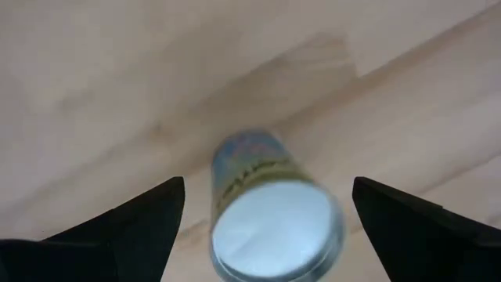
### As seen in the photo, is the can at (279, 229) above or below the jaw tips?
Below.

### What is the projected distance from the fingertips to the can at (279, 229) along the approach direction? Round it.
Roughly 0.01 meters.

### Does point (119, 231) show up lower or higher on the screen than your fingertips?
Lower.

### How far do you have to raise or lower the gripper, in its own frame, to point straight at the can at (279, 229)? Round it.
0.03 meters down.

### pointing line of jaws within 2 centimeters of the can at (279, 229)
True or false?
False.

